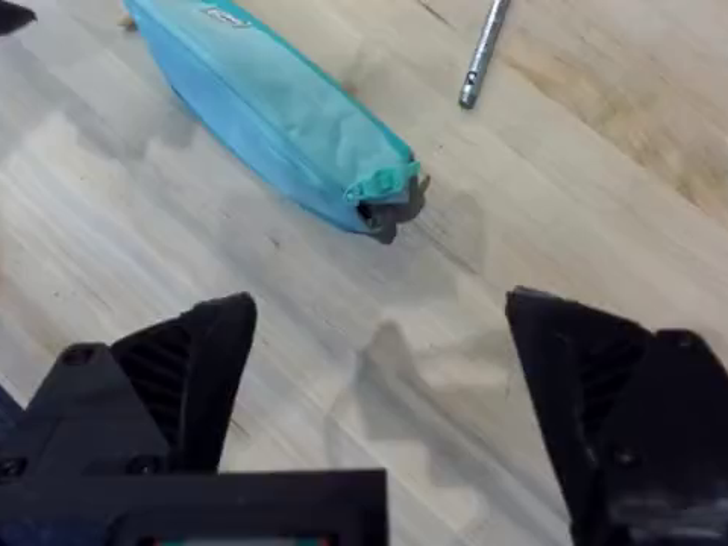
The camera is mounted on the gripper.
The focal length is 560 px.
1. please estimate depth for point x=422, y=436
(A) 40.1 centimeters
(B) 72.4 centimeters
(A)
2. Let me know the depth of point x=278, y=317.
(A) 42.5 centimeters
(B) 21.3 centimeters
(A)
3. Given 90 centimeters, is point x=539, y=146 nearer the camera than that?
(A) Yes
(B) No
(A)
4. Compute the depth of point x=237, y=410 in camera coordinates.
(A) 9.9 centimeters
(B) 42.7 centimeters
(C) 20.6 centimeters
(B)
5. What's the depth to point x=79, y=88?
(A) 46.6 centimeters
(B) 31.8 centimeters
(A)
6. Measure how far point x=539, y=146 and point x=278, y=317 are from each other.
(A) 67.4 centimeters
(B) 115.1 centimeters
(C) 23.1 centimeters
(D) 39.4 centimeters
(C)
